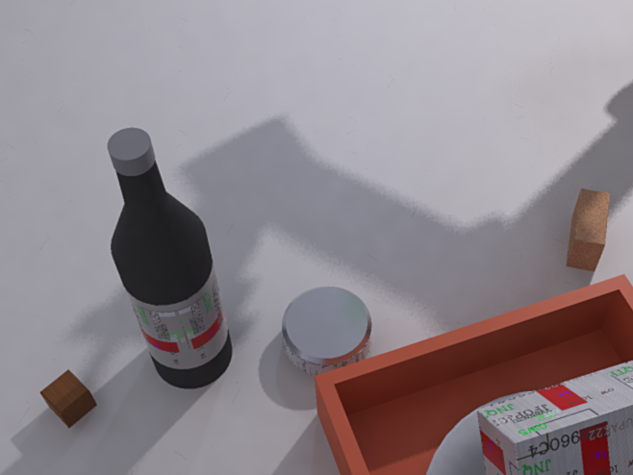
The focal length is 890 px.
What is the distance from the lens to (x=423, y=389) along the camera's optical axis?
0.825 m

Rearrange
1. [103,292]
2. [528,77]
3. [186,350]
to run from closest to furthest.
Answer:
[186,350] → [103,292] → [528,77]

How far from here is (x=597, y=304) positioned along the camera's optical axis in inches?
31.80

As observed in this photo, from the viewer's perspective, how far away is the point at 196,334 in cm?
76.4

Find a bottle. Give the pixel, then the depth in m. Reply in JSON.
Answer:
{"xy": [166, 270], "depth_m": 0.684}

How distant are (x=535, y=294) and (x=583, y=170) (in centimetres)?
17.7

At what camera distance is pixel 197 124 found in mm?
1036

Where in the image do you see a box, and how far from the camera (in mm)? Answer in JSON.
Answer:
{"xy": [599, 444], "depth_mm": 667}

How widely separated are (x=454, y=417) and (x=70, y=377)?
1.153 feet

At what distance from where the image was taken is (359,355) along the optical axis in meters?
0.825

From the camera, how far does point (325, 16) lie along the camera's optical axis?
114.0 cm

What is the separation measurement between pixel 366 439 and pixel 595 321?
0.245 m

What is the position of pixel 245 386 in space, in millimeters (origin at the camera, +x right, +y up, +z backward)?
(-66, -140, -837)

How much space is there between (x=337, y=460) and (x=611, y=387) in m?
0.241

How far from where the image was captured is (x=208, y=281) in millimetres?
731

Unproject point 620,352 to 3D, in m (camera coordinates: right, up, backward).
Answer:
(0.286, -0.108, -0.830)

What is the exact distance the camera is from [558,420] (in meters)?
0.664

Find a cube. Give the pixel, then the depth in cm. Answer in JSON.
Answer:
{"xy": [68, 398], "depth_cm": 80.1}

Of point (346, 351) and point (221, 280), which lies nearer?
point (346, 351)

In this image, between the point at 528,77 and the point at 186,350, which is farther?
the point at 528,77
